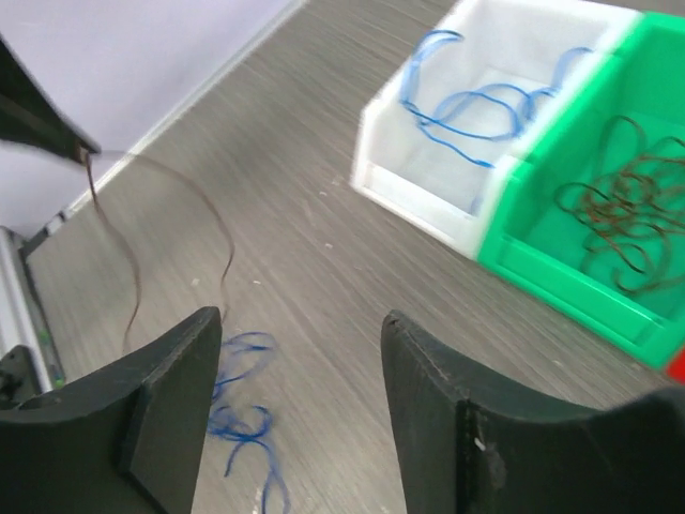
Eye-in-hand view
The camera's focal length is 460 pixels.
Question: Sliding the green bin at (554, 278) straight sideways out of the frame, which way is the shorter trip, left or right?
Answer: Right.

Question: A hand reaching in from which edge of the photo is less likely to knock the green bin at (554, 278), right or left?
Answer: Left.

